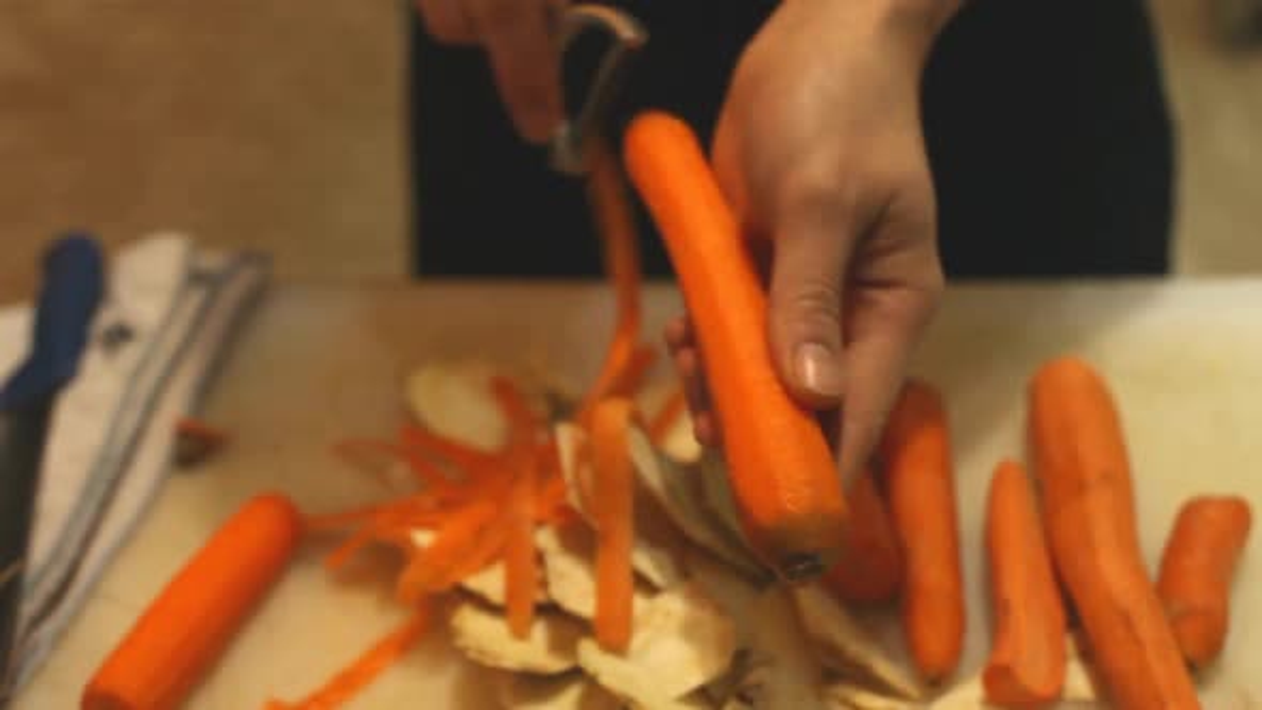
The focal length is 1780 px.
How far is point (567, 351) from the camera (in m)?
0.81
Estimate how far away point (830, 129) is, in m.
0.62
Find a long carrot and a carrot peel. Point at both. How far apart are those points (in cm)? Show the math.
Long carrot: at (741, 356), depth: about 59.1 cm
Carrot peel: at (612, 522), depth: about 64.7 cm
Offset across the image: about 7.5 cm
Depth offset = 64.7 - 59.1 = 5.6 cm
Straight-line distance = sqrt(offset across the image^2 + depth offset^2) = sqrt(7.5^2 + 5.6^2) = 9.4 cm
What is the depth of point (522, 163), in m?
0.86
